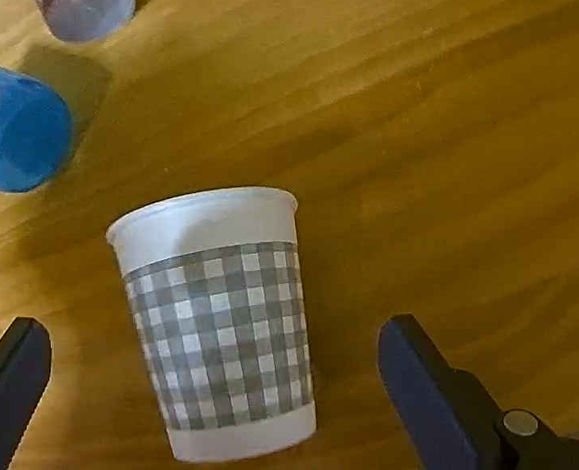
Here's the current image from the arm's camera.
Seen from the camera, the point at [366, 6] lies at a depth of 22.8 cm.
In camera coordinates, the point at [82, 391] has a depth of 22.7 cm.
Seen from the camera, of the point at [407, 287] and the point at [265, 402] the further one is the point at [407, 287].
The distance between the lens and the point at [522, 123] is 19.1 cm.
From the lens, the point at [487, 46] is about 20.3 cm away.
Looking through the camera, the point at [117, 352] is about 22.6 cm away.
